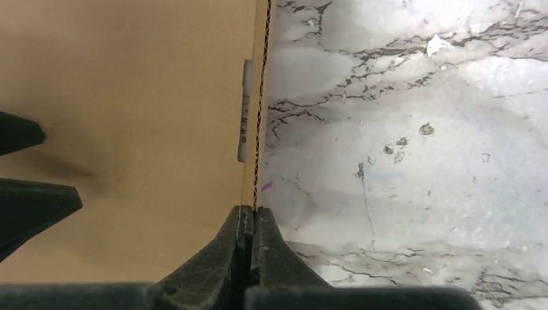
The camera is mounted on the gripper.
The camera sees pixel (173, 120) at a depth of eight inches.
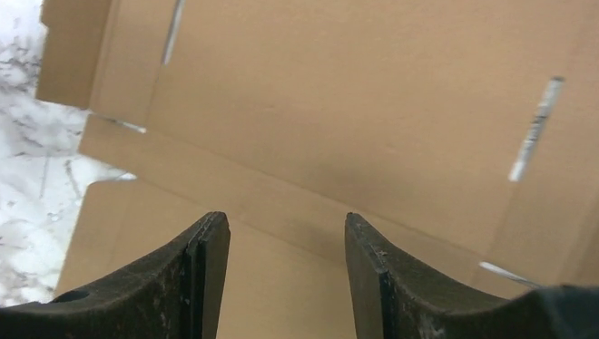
The camera sees pixel (266, 257) at a depth of nine inches.
